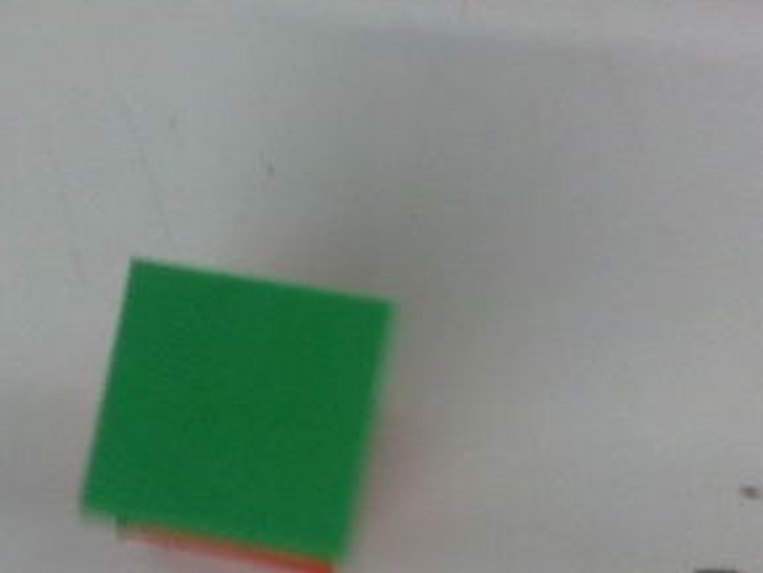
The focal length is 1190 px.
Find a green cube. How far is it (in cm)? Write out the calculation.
Position in the image: (236, 421)
Opposite edges: (211, 542), (262, 281)
Span in pixels = √((262 - 211)² + (542 - 281)²) = 266 px
Physical span ≈ 4.9 cm
Distance = focal length × physical span / span in pixels = 1190 × 4.9 / 266 = 21.9 cm
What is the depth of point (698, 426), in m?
0.31
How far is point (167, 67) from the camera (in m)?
0.33
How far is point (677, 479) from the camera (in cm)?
31.1
